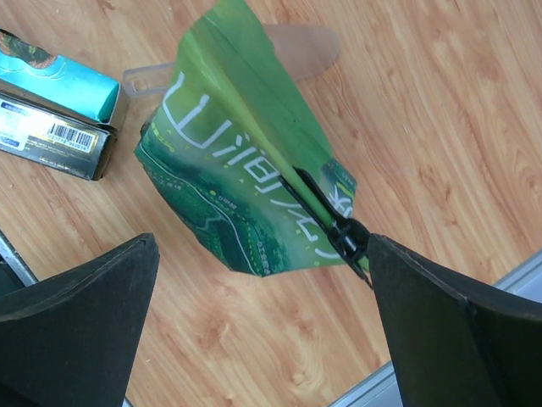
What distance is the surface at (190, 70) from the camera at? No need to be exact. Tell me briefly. The surface at (190, 70) sits about 183 mm away.
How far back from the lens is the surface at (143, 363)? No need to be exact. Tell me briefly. I'd say 389 mm.
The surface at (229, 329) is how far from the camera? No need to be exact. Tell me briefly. About 407 mm from the camera.
